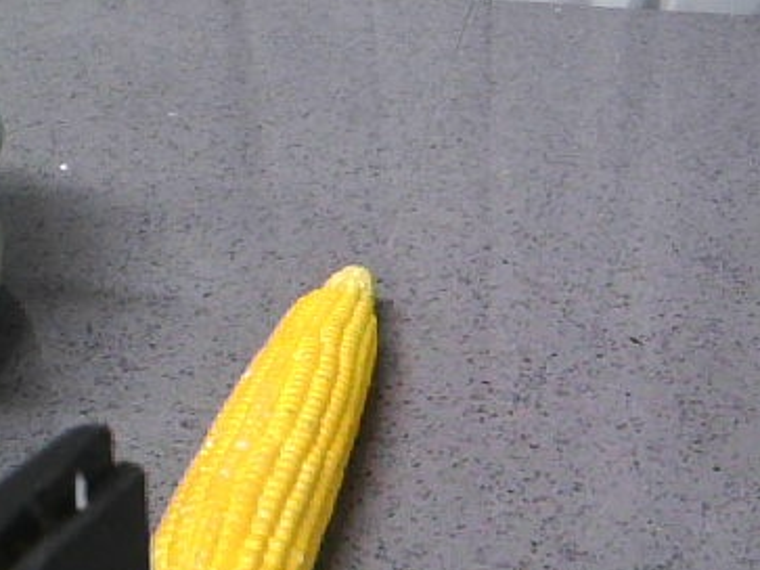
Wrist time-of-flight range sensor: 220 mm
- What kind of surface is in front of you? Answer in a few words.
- A speckled grey countertop
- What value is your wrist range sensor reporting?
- My wrist range sensor is reporting 220 mm.
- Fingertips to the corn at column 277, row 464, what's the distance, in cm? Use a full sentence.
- From the end effector fingertips to the corn at column 277, row 464 it is 24.0cm.
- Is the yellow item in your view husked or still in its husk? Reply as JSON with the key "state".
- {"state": "husked"}
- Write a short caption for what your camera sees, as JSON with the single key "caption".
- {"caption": "A yellow ear of corn lying on a speckled grey surface"}
